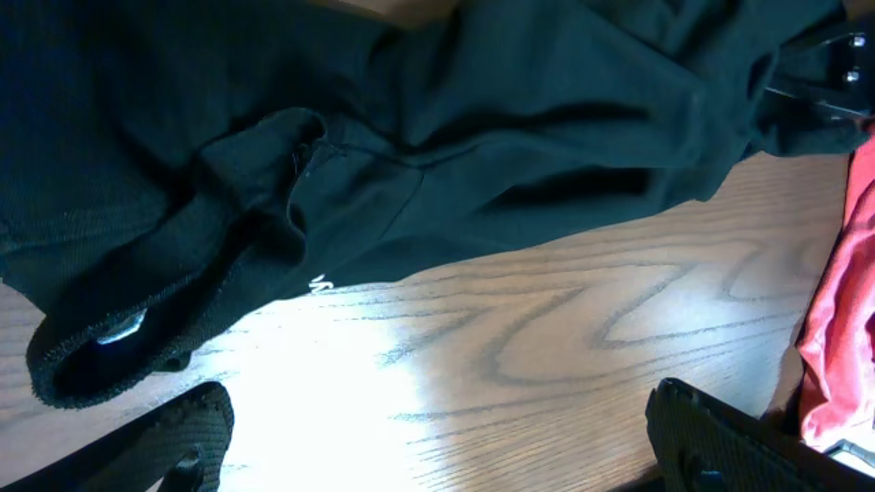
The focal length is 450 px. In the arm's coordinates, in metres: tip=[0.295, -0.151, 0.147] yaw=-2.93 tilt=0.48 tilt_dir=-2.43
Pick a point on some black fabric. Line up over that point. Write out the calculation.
Black fabric: pixel (260, 145)
Spot straight below the gripper: (323, 256)
Gap right in the picture ≈ -0.025 m
Gap up in the picture ≈ 0.052 m
Picture right, in the arm's axes = (cos(yaw), sin(yaw)) = (cos(-2.93), sin(-2.93)) = (-0.978, -0.210)
Picture up, in the arm's axes = (-sin(yaw), cos(yaw)) = (0.210, -0.978)
Move = gap right · picture right + gap up · picture up = -0.025 · (-0.978, -0.210) + 0.052 · (0.210, -0.978) = (0.035, -0.046) m
Goal = tip + move = (0.295, -0.151) + (0.035, -0.046) = (0.330, -0.197) m
Length of the move = √(0.035² + (-0.046)²) = 0.058 m
Lined up to begin with (within 0.02 m)? 0.058 ≥ 0.02, so no
